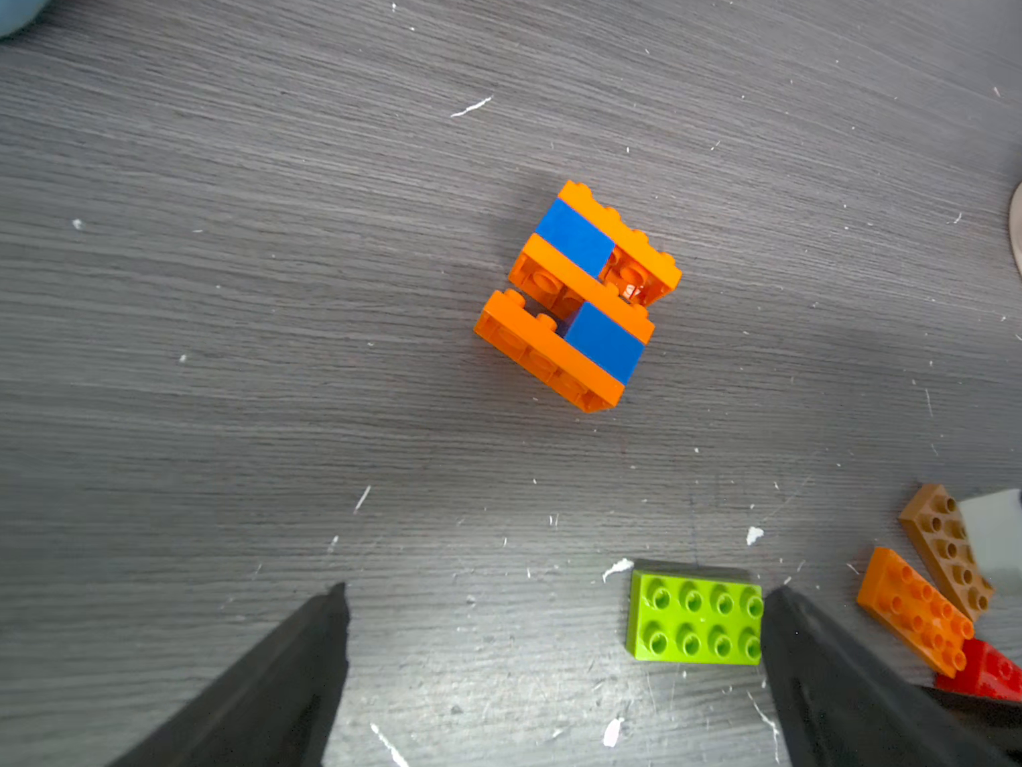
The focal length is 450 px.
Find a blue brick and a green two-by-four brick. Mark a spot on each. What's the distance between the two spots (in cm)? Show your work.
Blue brick: at (565, 229), depth ≈ 18.6 cm
Green two-by-four brick: at (694, 621), depth ≈ 19.8 cm
Offset across the image ≈ 16.8 cm
Depth offset = 19.8 - 18.6 = 1.2 cm
Distance = √(offset across the image² + depth offset²) = √(16.8² + 1.2²) = 16.8 cm
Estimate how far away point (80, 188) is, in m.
0.163
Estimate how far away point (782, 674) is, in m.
0.093
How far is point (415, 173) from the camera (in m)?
0.203
